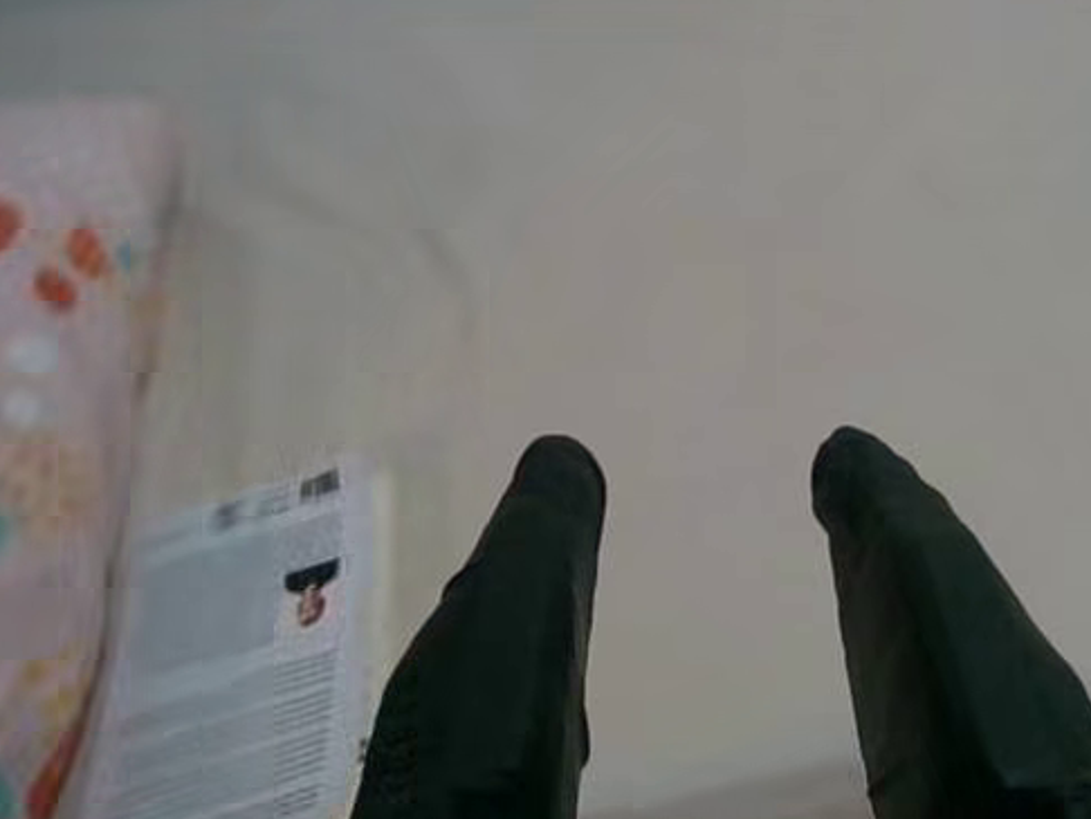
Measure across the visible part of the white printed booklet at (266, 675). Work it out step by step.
Real size: about 11.9 cm
Opposite edges: (118, 648), (367, 695)
Size in the image = sqrt((367 - 118)^2 + (695 - 648)^2) = 253 px
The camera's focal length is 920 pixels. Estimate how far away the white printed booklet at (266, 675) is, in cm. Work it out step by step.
Depth = focal length * real size / size in the image = 920 * 11.9 / 253 = 43.3 cm
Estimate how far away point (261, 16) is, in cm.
85.8
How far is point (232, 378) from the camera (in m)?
0.54
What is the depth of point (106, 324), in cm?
50.3
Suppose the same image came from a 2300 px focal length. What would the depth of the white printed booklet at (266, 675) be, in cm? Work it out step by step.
Depth = focal length * real size / size in the image = 2300 * 11.9 / 253 = 108.2 cm
